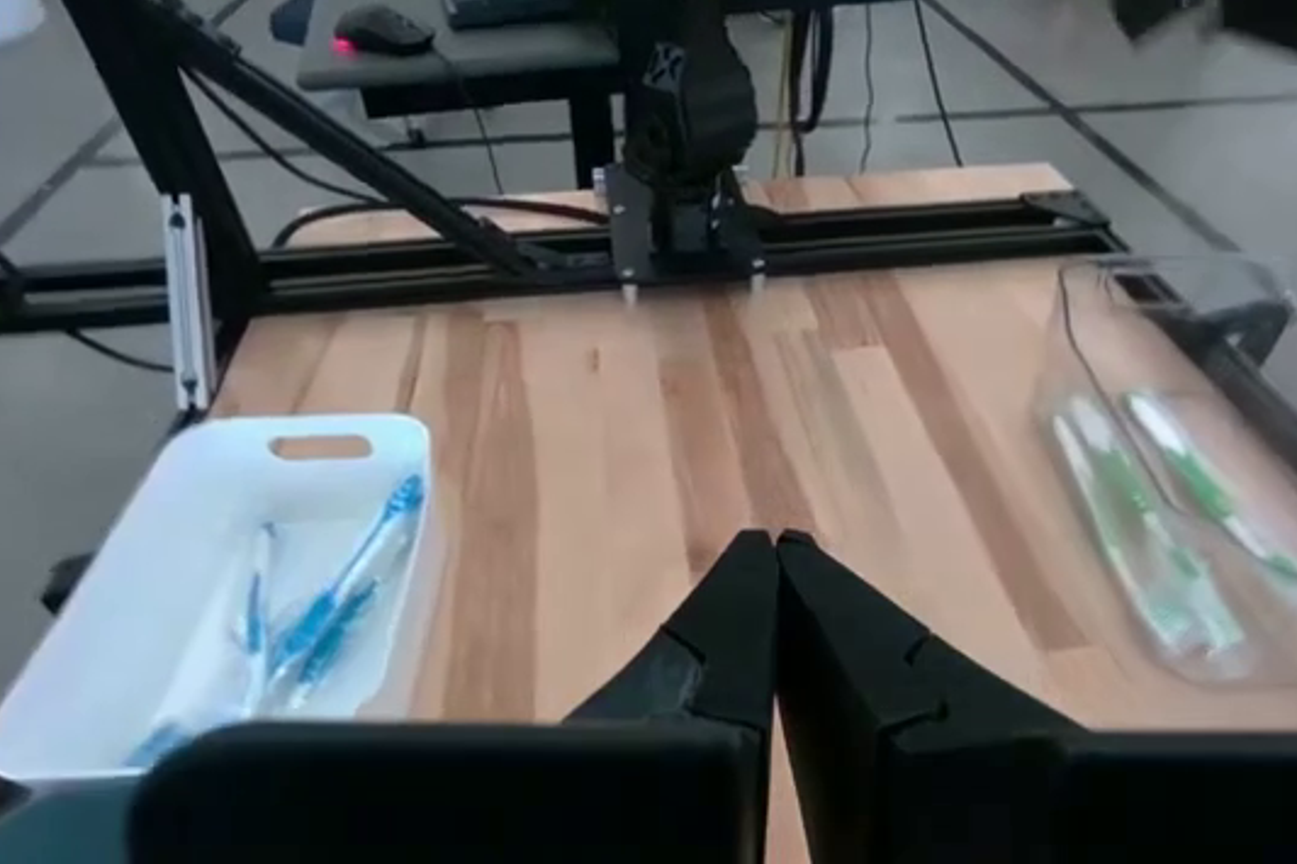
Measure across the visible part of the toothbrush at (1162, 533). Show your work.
Actual span ≈ 18.3 cm
Endpoints: (1079, 398), (1232, 647)
Span in pixels = √((1232 − 1079)² + (647 − 398)²) = 292 px
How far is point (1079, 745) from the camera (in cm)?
3.6
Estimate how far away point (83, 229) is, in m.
2.274
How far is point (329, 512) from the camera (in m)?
0.457
